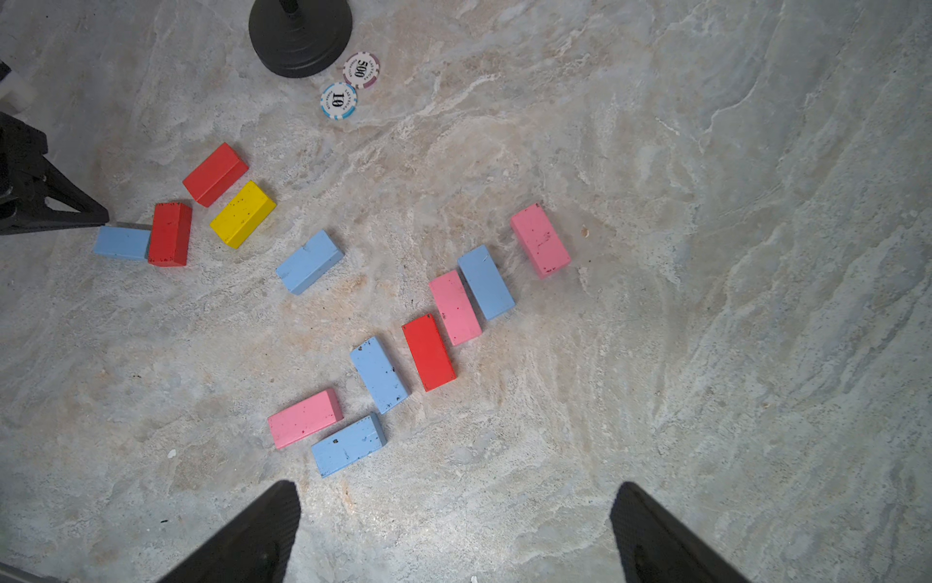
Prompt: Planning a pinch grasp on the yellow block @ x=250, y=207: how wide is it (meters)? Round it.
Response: Roughly 0.03 m.

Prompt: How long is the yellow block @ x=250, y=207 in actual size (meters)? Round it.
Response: 0.06 m.

